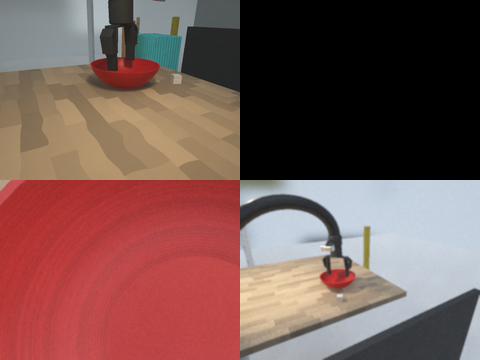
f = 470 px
Input: Compute the depth of the bowl seen at 196,301 in camera coordinates.
A. 35.5 centimeters B. 11.5 centimeters C. 20.2 centimeters
Output: C. 20.2 centimeters
Input: Need depth of point 108,206 from the camera.
A. 18.2 centimeters B. 9.6 centimeters C. 34.2 centimeters
Output: A. 18.2 centimeters
Input: From the bowl seen at 196,301, how far is point 75,334?
A. 3.6 centimeters B. 5.4 centimeters
Output: B. 5.4 centimeters
Input: How much further from the camera does point 202,344 appear to be than point 58,216?
A. 2.9 centimeters B. 4.6 centimeters C. 1.8 centimeters D. 7.4 centimeters
Output: A. 2.9 centimeters
Input: the depth at point 57,181?
A. 9.9 centimeters B. 6.1 centimeters C. 16.0 centimeters
Output: C. 16.0 centimeters
Input: Find the depth of point 75,334.
A. 20.9 centimeters B. 7.0 centimeters C. 14.5 centimeters D. 10.1 centimeters
Output: A. 20.9 centimeters
Input: I'd like to know the distance between point 108,206 and point 58,216.
A. 8.8 centimeters B. 2.0 centimeters C. 4.2 centimeters D. 0.9 centimeters
Output: B. 2.0 centimeters
